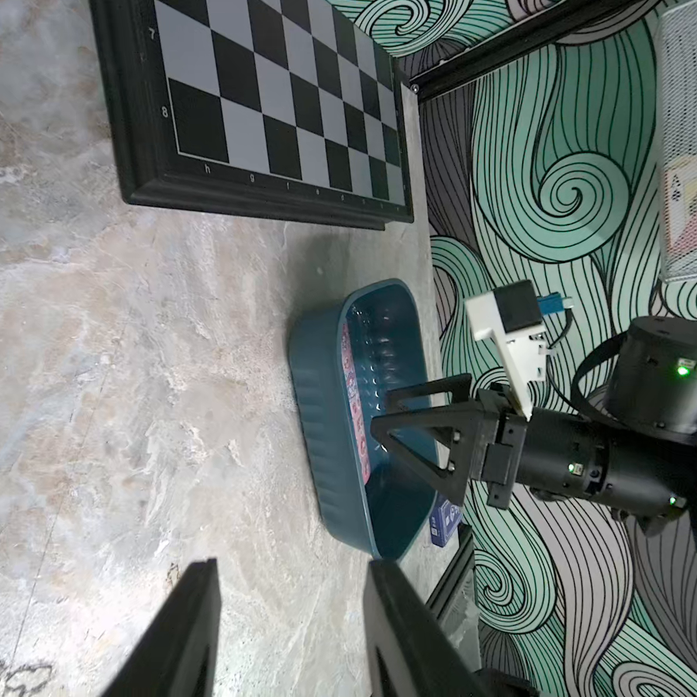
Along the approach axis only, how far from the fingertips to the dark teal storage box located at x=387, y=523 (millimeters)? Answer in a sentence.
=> The fingertips would draw even with the dark teal storage box located at x=387, y=523 after a forward move of 234 mm.
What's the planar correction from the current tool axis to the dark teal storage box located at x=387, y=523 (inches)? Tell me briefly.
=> Move 4.0 in to the right and 9.9 in down.
